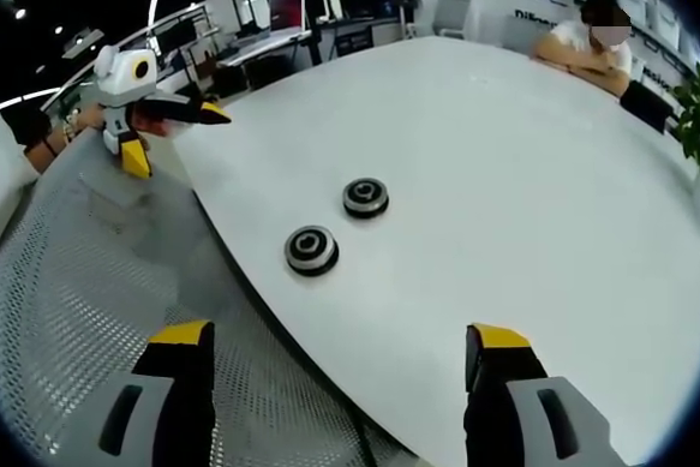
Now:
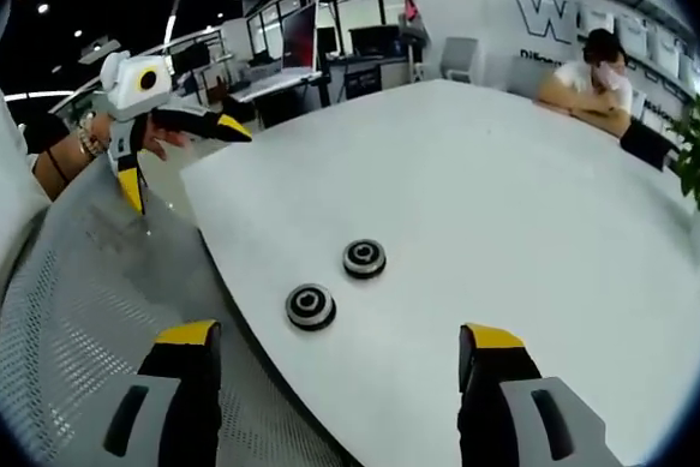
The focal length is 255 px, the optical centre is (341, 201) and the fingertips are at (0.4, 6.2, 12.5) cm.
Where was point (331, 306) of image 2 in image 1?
[334, 248]
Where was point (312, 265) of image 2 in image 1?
[311, 210]
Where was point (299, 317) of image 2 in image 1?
[299, 261]
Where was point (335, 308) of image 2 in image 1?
[337, 249]
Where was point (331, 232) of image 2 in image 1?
[327, 178]
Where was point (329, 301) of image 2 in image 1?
[331, 243]
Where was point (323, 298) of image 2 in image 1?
[324, 239]
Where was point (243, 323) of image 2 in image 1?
[241, 276]
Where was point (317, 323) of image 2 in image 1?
[319, 267]
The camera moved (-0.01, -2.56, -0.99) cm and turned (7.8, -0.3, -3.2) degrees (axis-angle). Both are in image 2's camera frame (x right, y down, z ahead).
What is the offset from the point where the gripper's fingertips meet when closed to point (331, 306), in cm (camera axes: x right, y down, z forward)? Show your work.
In image 1: (334, 248)
Lens distortion: too large to triangulate
Depth by eye ~ 20.7 cm
Right of the camera ~ -0.8 cm
Down from the camera ~ 9.1 cm
Offset = (right, down, depth) - fingertips = (-0.8, 9.1, 20.7) - (0.4, 6.2, 12.5) = (-1.2, 2.9, 8.2) cm
Is that point where the fingertips would close? no
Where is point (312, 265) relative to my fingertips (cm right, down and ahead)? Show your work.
In image 1: (311, 210)
Lens distortion: too large to triangulate
Depth by eye ~ 26.6 cm
Right of the camera ~ -3.1 cm
Down from the camera ~ 7.0 cm
Offset = (right, down, depth) - fingertips = (-3.1, 7.0, 26.6) - (0.4, 6.2, 12.5) = (-3.5, 0.8, 14.1) cm
Is that point where the fingertips would close? no
